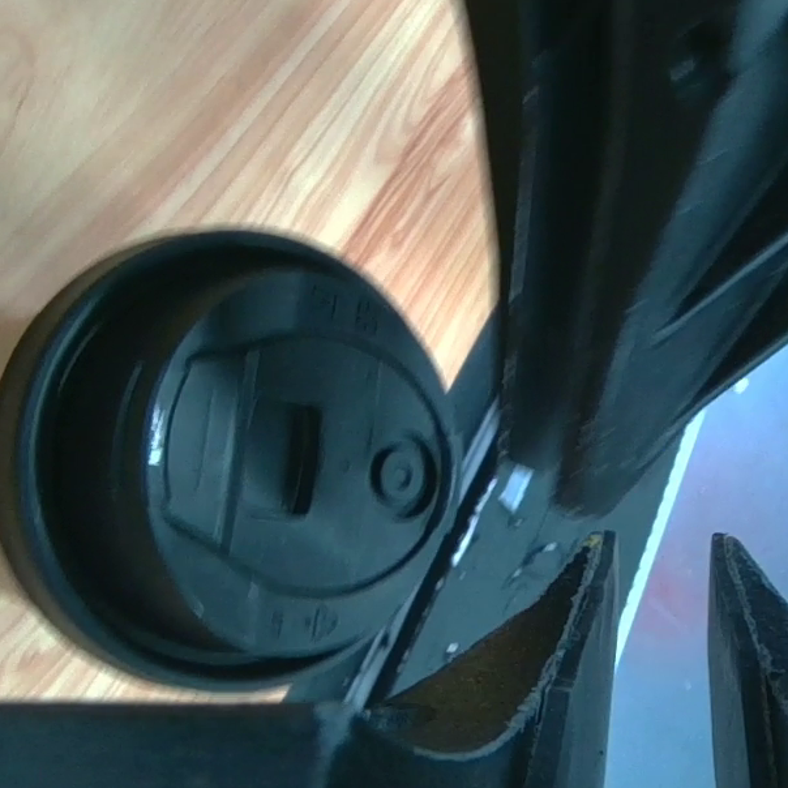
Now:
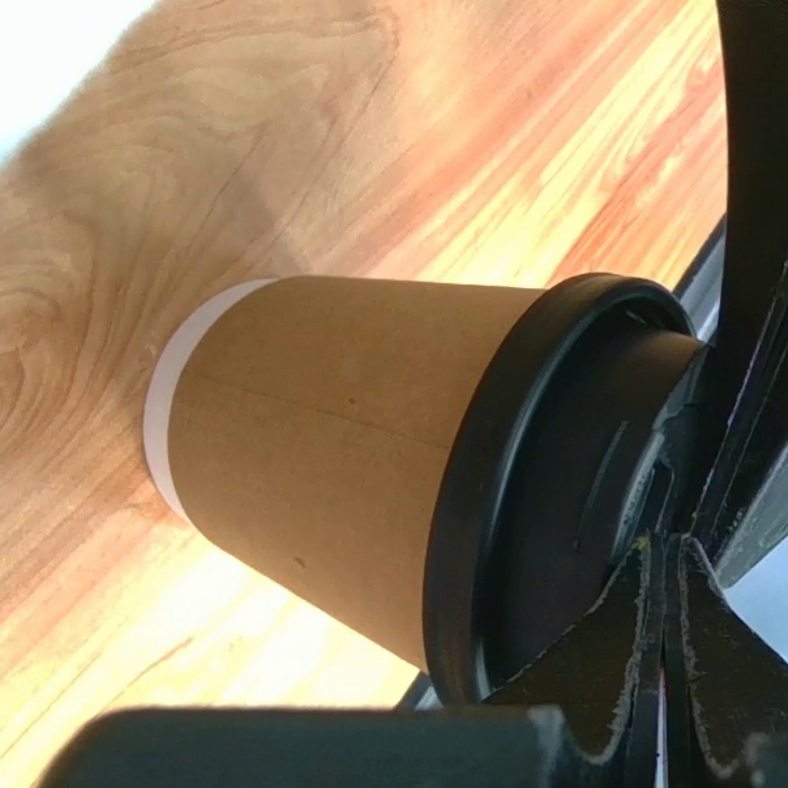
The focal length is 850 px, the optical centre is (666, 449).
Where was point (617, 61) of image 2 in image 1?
[353, 33]
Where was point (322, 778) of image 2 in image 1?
on the gripper
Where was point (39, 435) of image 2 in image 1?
out of view
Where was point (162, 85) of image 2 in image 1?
out of view
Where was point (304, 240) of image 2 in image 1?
out of view
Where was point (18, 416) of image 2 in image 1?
out of view
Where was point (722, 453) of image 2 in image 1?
moved
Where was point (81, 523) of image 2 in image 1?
out of view
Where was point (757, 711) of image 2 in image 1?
on the gripper
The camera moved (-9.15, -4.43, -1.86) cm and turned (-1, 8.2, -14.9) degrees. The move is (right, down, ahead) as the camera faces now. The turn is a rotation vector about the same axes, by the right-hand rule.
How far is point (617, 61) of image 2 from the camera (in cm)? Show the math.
Match in image 1: (353, 33)
Lens distortion: small
Without the rotation = (353, 33) rotated by (1, -8.2, 14.9) degrees = (335, -97)
Disparity in x = 335 - 617 = -282 px
Pixels from centre = 335 - 666 = -331 px
Depth = (focal length × move right - pixels from centre × move ahead) / disparity = (850 × (-9.15) - (-331) × (-1.86)) / (-282) = (-7777.5 - 615.66) / (-282) = -8393.16 / (-282) = 29.8 cm
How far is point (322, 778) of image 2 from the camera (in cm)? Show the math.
Match in image 1: it moves with the camera, so can't triangulate
Estimated depth ≈ 3.2 cm
